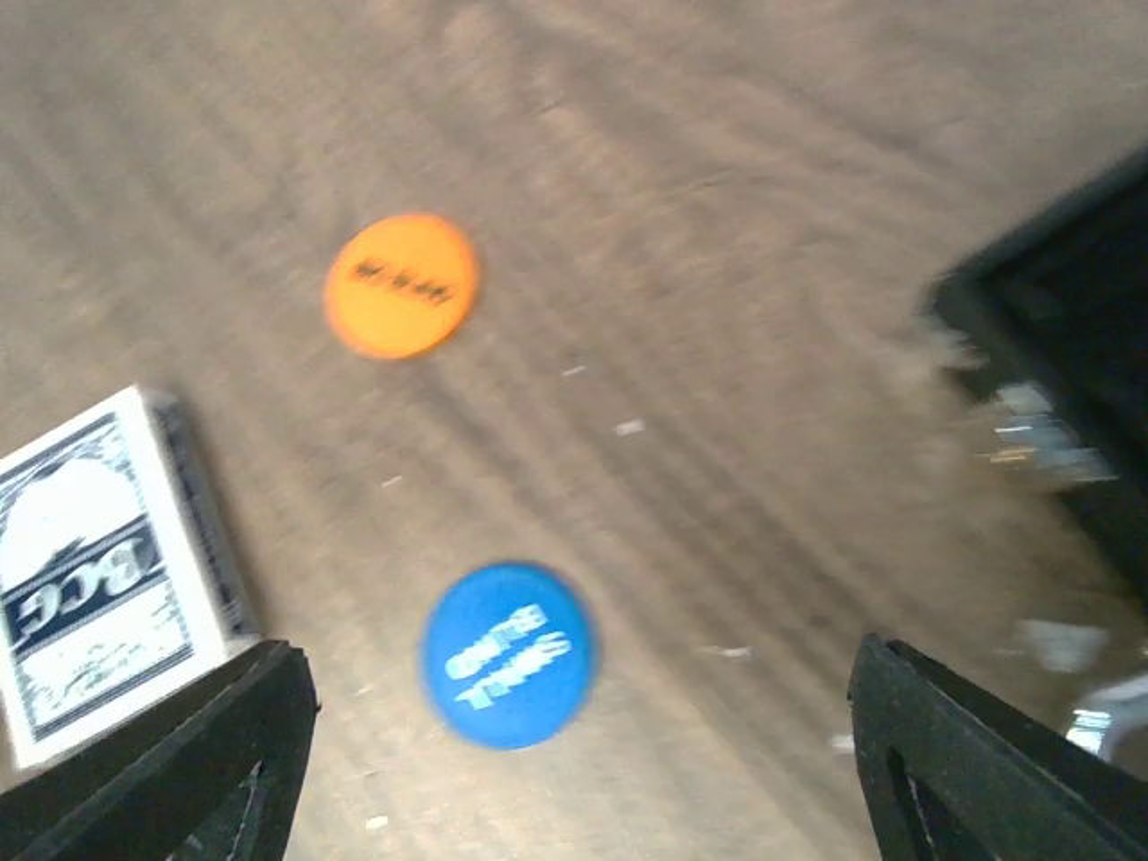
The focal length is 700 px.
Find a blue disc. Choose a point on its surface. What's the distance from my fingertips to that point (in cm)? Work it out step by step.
Where the fingertips would meet: pixel (582, 683), depth ~ 9.5 cm
Blue disc: pixel (508, 641), depth ~ 19.3 cm
Ahead = object depth - fingertip depth = 19.3 - 9.5 = 9.8 cm
Right of the fingertips ~ -1.9 cm
Down from the fingertips ~ 2.4 cm
Distance = sqrt(ahead**2 + right**2 + down**2) = sqrt(9.8**2 + (-1.9)**2 + 2.4**2) = 10.3 cm
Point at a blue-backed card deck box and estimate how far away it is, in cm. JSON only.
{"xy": [121, 587], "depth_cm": 19.9}
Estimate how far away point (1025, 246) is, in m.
0.167
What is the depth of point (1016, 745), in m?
0.063
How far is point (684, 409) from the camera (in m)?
0.203
